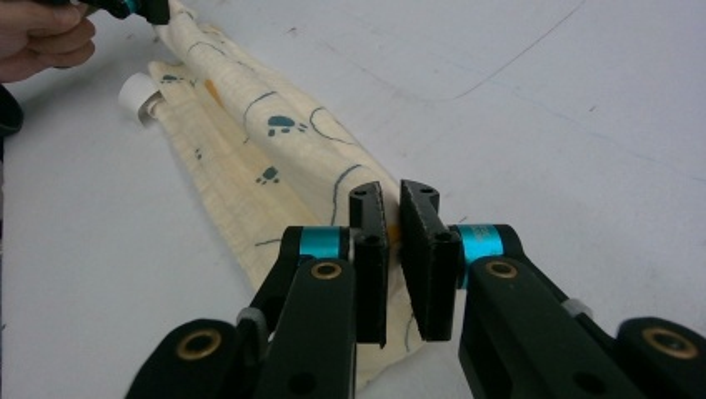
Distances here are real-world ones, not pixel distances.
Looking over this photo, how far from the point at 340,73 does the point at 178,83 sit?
0.429 feet

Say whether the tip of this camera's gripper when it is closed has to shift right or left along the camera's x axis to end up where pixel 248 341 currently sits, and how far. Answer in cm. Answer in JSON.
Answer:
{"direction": "left", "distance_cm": 2.6}

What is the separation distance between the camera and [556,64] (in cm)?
19.8

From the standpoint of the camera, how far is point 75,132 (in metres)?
0.301

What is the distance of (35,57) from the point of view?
300mm

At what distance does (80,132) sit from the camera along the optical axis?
0.299m

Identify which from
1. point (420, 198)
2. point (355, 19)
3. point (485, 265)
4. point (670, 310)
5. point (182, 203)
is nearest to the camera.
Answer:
point (485, 265)

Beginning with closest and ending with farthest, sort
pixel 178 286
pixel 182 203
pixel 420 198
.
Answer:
1. pixel 420 198
2. pixel 178 286
3. pixel 182 203

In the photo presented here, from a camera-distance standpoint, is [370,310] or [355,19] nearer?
[370,310]

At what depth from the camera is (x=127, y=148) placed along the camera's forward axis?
0.870ft

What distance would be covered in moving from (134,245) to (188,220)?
0.036m

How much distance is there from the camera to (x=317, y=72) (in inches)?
10.01

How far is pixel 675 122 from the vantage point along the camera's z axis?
6.33 inches

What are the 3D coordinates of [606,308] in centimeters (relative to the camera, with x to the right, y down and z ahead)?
(9.1, 3.9, 12.8)

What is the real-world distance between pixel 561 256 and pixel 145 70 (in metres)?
0.359

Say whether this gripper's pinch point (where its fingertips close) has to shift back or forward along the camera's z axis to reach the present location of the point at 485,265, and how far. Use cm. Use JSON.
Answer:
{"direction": "back", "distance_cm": 4.2}

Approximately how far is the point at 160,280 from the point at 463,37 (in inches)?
9.08

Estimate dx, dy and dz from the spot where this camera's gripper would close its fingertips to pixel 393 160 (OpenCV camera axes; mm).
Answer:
(13, -27, 79)

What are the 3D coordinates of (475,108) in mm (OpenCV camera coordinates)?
(67, -49, 196)

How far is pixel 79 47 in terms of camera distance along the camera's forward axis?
30.1cm

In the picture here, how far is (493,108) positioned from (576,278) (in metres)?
0.097

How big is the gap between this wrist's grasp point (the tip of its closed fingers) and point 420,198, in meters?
0.020

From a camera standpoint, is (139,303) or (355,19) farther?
(355,19)

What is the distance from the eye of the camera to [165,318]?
175 mm

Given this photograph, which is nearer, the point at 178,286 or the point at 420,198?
the point at 420,198

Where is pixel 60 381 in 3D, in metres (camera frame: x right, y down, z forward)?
(-0.139, 0.087, 0.172)
